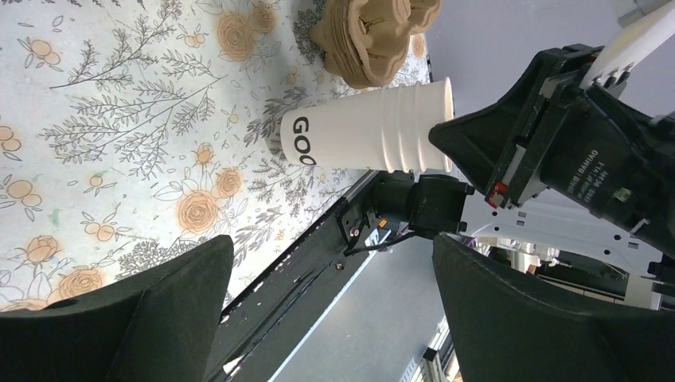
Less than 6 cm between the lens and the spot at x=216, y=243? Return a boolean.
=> false
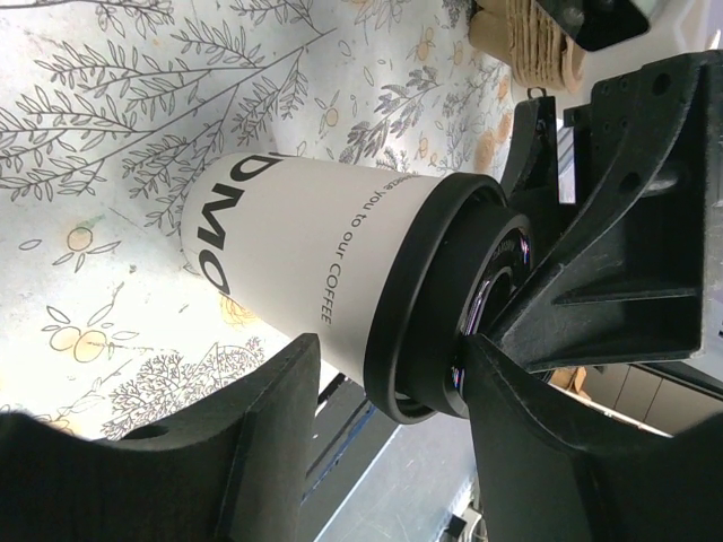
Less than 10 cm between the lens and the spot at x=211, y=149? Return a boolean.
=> false
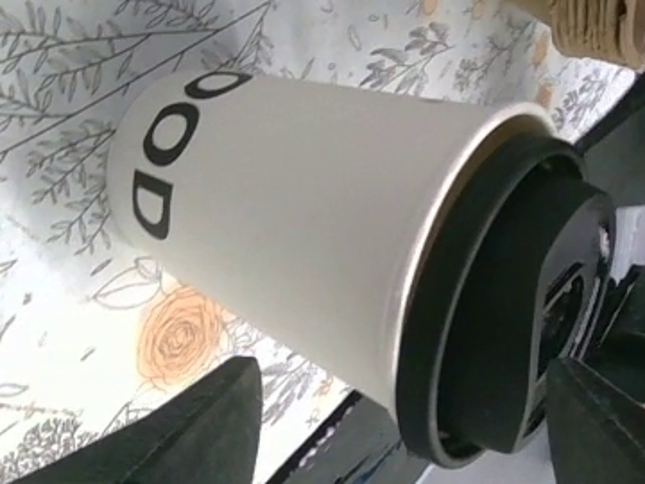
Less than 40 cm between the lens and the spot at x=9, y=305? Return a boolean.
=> true
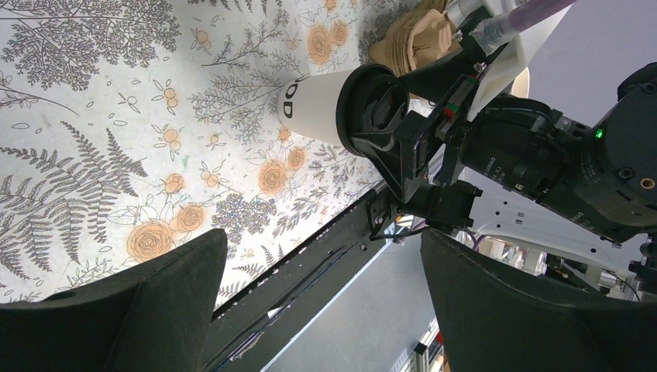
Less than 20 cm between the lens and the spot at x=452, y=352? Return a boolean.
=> true
